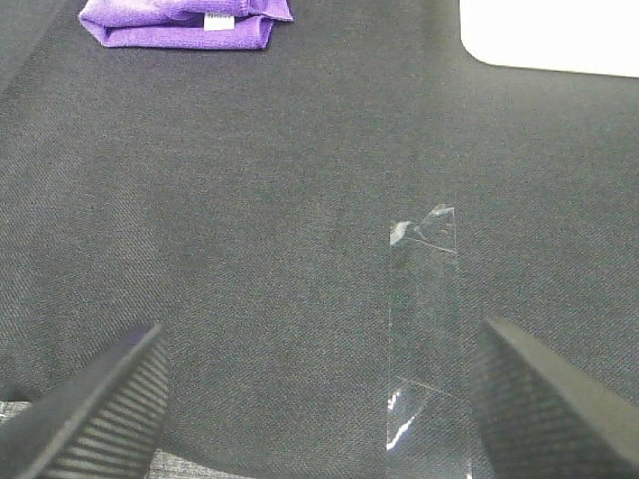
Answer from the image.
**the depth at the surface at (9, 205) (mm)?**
about 388 millimetres

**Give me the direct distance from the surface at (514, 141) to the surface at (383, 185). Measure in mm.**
about 109 millimetres

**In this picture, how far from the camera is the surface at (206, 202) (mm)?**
about 391 millimetres

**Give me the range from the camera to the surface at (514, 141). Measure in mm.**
about 424 millimetres

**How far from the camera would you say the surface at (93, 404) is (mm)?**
about 86 millimetres

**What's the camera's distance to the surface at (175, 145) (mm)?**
about 418 millimetres

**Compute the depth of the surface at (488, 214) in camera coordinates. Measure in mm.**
about 388 millimetres

